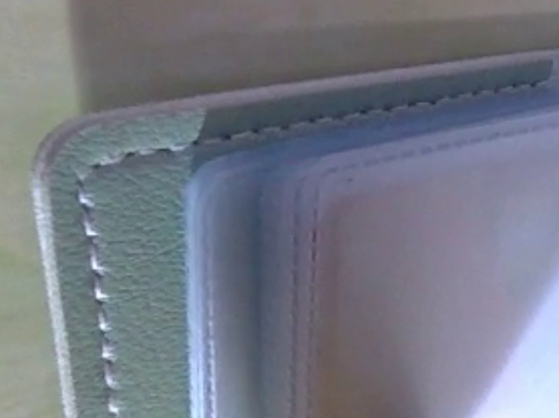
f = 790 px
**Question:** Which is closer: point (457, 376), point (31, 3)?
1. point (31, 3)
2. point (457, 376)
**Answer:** 1.

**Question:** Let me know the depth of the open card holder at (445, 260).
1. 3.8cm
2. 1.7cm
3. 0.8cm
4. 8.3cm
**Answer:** 4.

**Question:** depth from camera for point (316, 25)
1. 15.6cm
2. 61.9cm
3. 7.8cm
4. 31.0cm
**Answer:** 3.

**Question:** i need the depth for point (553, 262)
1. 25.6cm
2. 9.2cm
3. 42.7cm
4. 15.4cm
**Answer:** 2.

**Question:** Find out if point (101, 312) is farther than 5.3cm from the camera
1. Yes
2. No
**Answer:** 1.

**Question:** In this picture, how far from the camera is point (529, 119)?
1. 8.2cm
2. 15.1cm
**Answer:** 1.

